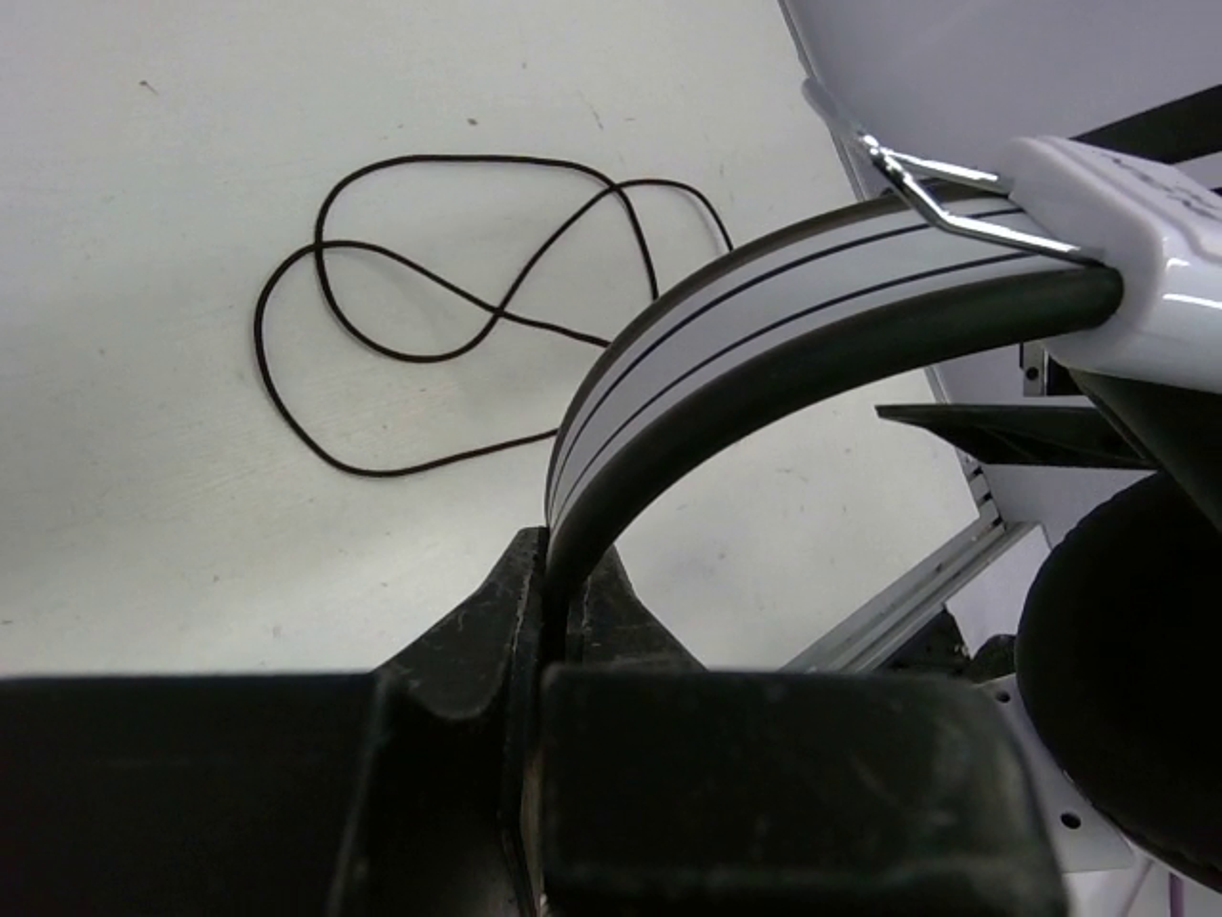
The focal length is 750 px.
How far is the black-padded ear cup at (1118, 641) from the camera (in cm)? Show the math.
Actual span ≈ 7.7 cm
Edges: (1118, 495), (1118, 824)
Span in the image = 824 - 495 = 329 px
Distance = focal length × actual span / span in the image = 750 × 7.7 / 329 = 17.6 cm
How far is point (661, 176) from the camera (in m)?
0.63
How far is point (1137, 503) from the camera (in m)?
0.18
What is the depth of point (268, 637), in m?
0.43
